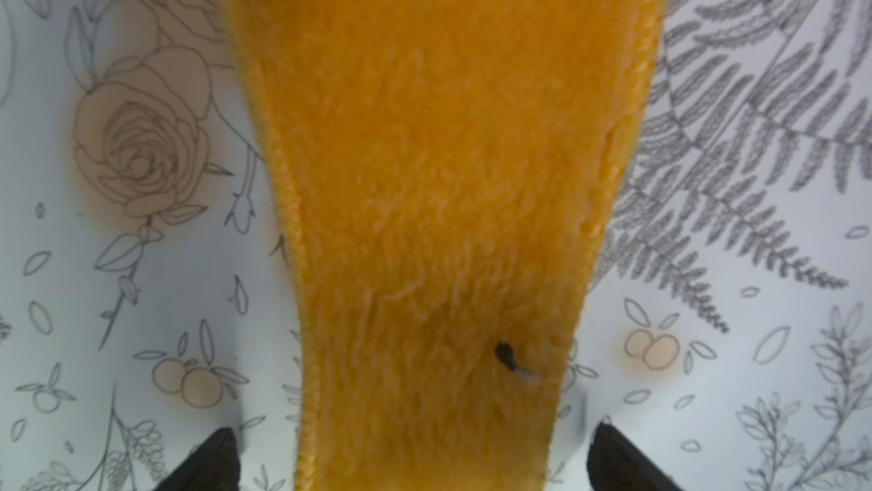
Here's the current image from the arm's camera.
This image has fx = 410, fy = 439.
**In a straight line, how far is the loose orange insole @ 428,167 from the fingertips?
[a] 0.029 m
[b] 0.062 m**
b

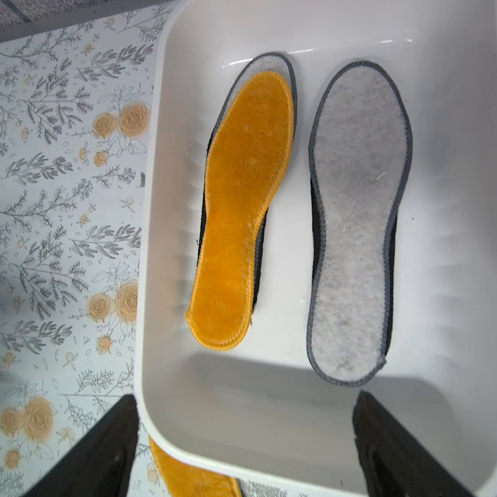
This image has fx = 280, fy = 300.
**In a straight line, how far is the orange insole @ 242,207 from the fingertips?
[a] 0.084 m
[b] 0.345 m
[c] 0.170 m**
c

